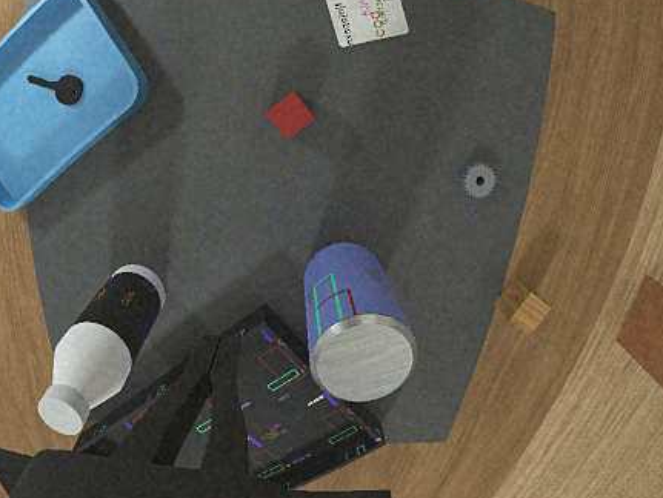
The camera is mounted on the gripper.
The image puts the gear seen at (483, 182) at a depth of 13in.
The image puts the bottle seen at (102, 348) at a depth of 9in.
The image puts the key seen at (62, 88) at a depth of 11in.
